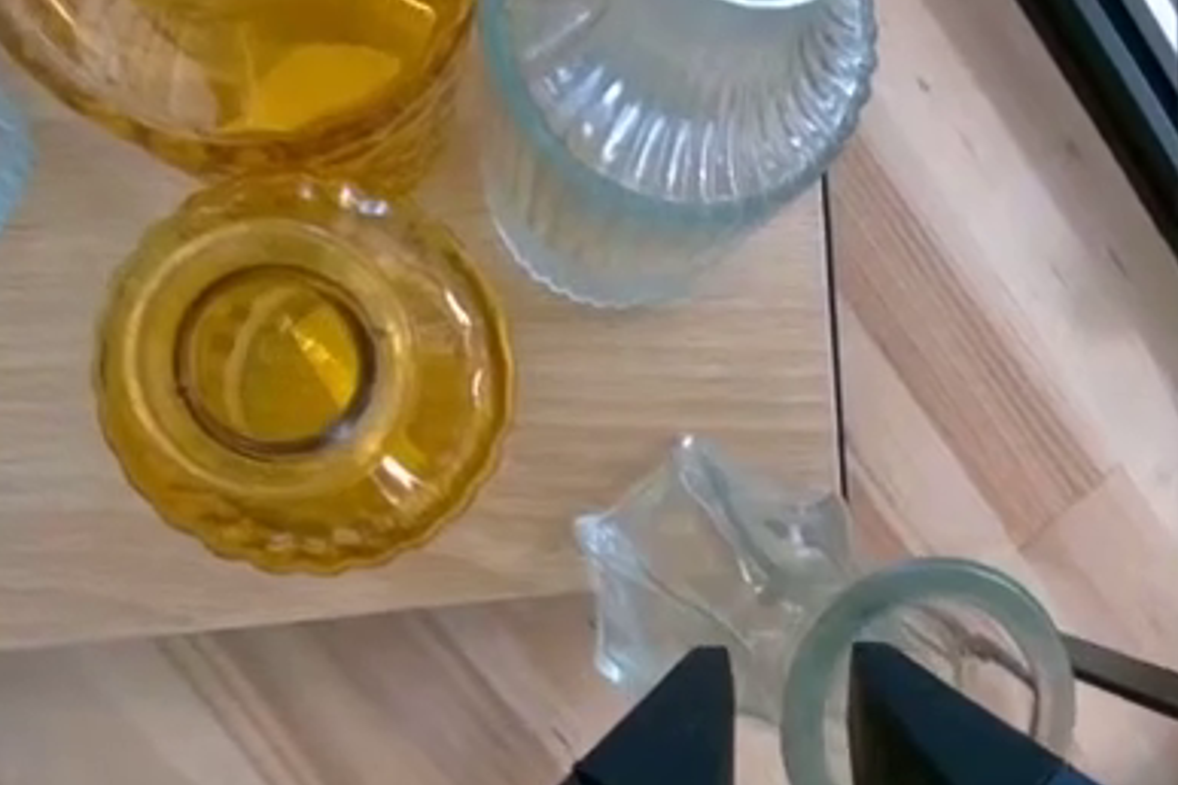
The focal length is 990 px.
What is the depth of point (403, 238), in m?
0.142
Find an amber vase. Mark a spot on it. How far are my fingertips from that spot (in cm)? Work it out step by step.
Where the fingertips would meet: at (793, 686), depth ~ 10.9 cm
Amber vase: at (263, 71), depth ~ 13.3 cm
Ahead = object depth - fingertip depth = 13.3 - 10.9 = 2.4 cm
Right of the fingertips ~ -6.9 cm
Down from the fingertips ~ -7.9 cm
Straight-line distance = sqrt(ahead**2 + right**2 + down**2) = sqrt(2.4**2 + (-6.9)**2 + (-7.9)**2) = 10.8 cm
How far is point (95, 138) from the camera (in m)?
0.204
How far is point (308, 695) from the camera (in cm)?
26.4
